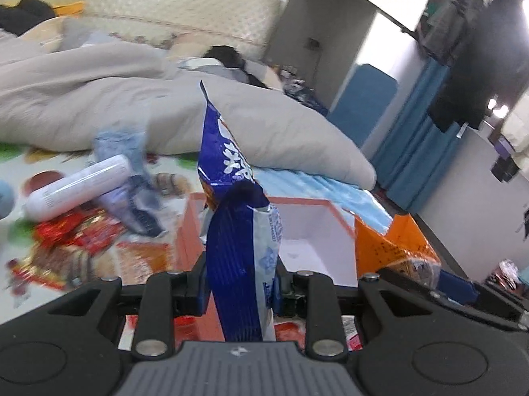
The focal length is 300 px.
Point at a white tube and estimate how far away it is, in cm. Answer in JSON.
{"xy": [71, 192], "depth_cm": 46.4}
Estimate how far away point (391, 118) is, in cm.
220.3
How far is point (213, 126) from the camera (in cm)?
12.9
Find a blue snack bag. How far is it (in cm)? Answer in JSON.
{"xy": [244, 229], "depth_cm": 10.8}
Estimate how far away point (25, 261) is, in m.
0.38
